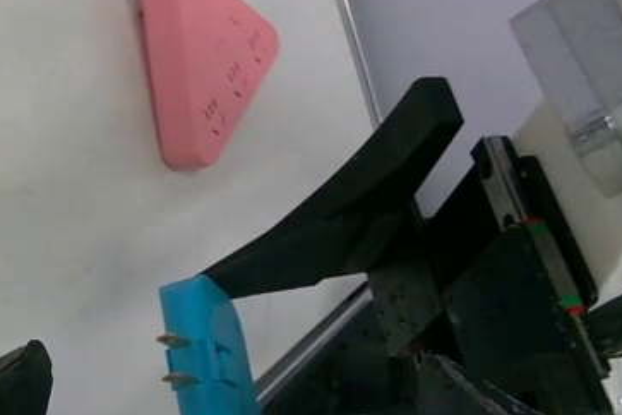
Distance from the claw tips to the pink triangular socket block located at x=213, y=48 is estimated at fourteen inches.
